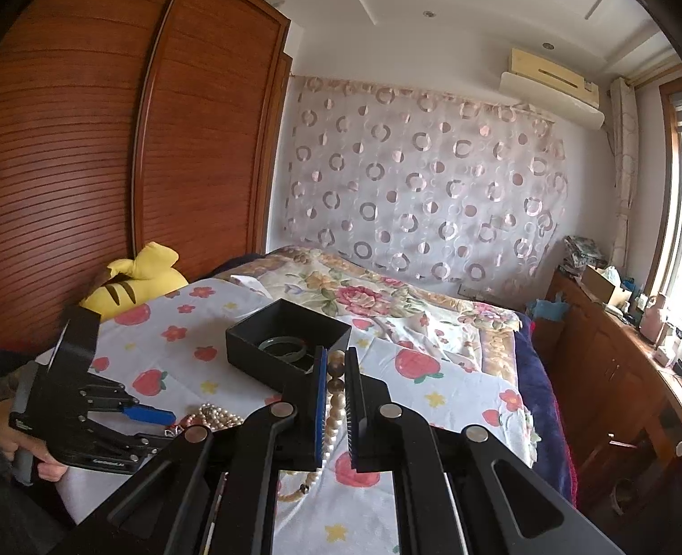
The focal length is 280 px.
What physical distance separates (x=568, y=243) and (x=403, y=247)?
4.493ft

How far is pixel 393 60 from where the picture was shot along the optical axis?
1.696 m

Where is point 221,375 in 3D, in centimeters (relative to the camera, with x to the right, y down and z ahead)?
(-15.9, 13.0, 32.9)

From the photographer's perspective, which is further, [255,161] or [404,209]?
[404,209]

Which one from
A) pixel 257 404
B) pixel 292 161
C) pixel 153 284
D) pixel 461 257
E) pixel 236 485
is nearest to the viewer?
pixel 236 485

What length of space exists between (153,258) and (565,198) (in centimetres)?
246.2

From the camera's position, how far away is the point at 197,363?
33.9 cm

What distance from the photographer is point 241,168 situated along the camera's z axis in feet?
4.026

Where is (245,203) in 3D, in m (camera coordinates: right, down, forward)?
(-0.490, -0.384, 1.336)

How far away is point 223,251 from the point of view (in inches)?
50.64

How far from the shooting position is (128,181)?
2.310ft

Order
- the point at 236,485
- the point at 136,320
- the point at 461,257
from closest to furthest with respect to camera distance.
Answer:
the point at 236,485 → the point at 136,320 → the point at 461,257

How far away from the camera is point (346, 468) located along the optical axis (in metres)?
0.235

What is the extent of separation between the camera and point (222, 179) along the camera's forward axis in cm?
112.8

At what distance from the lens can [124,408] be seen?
18.7cm

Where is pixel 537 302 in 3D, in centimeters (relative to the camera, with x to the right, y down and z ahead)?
(126.3, 15.1, 145.2)

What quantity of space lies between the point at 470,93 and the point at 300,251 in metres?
1.735

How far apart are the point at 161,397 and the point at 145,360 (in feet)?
0.269

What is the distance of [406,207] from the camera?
203.9 cm

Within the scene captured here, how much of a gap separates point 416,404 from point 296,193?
2.224 metres

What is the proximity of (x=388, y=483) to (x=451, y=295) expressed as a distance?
2069 mm

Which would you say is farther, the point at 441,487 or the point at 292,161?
the point at 292,161

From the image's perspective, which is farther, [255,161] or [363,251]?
[363,251]
